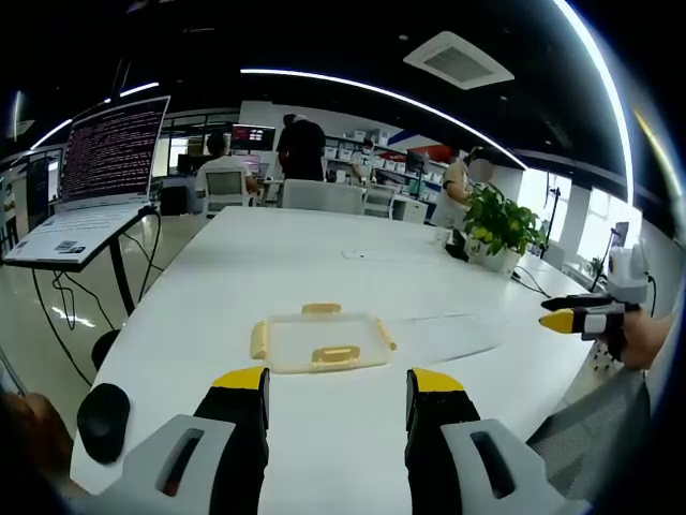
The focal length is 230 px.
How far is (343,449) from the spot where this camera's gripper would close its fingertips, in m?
0.14

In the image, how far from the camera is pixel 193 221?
129.54 inches

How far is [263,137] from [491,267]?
10.753 ft

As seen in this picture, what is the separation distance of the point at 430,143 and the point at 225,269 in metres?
7.01

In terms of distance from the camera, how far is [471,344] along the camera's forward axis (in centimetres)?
33.9

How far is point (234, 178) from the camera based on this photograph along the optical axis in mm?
1942

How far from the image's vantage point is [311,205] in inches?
46.55

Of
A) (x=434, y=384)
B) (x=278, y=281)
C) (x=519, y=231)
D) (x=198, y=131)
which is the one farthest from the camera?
(x=198, y=131)

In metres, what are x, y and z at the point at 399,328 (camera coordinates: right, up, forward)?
(0.103, -0.105, 0.363)

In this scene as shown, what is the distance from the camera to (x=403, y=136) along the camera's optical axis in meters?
5.60

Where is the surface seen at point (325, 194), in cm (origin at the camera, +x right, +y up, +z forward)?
(-7.0, 38.8, 119.1)

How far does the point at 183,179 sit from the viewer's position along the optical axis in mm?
3412

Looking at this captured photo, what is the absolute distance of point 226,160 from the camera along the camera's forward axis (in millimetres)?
1820

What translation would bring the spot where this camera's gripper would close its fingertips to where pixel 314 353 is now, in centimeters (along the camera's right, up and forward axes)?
(-2.5, -5.1, 12.6)

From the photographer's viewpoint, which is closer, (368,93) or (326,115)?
(368,93)

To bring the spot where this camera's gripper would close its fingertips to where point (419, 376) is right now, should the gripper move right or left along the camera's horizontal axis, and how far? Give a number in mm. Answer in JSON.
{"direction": "right", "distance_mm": 42}

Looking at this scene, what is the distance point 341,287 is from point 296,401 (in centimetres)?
27.9

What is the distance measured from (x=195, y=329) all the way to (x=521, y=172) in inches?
301.41

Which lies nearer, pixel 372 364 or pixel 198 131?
pixel 372 364

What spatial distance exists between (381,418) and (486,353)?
24.3 centimetres

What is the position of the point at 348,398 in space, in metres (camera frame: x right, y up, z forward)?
(0.012, -0.152, 0.229)

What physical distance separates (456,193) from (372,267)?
4.326 feet

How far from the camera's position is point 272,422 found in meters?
0.18

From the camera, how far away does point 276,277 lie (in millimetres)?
460

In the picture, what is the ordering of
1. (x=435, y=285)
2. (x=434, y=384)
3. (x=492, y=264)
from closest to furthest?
(x=434, y=384) < (x=435, y=285) < (x=492, y=264)

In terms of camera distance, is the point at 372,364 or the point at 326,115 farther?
the point at 326,115

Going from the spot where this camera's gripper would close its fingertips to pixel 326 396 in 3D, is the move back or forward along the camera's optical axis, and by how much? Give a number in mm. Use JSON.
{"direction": "forward", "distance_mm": 103}
